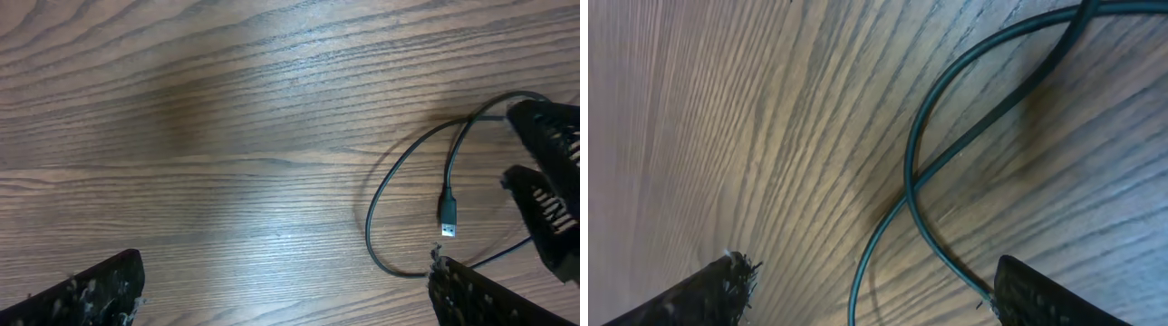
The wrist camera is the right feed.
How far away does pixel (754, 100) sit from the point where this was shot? 6.9 inches.
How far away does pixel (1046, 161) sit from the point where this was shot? 4.3 inches.
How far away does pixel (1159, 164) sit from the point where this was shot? 3.7 inches.
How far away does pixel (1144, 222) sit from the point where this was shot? 4.0 inches.
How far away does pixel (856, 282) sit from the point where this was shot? 7.0 inches.
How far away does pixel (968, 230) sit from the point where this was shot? 5.3 inches.
